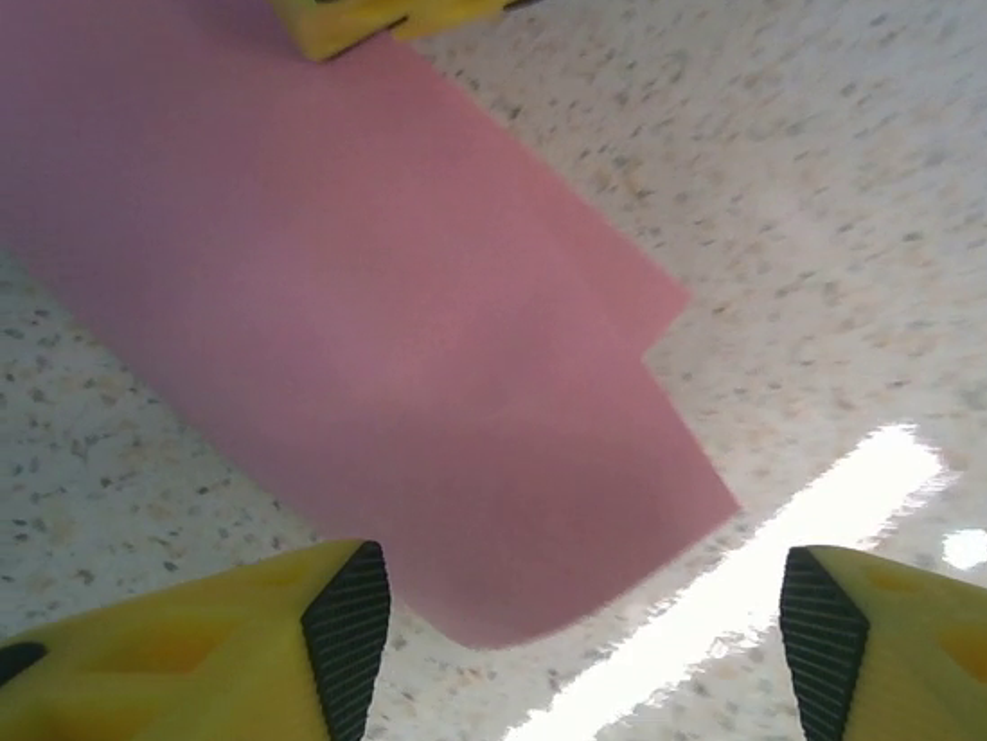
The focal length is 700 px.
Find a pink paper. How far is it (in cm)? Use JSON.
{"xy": [333, 265], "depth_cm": 15.1}
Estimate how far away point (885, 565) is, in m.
0.081
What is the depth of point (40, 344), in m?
0.152
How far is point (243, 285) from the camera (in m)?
0.151
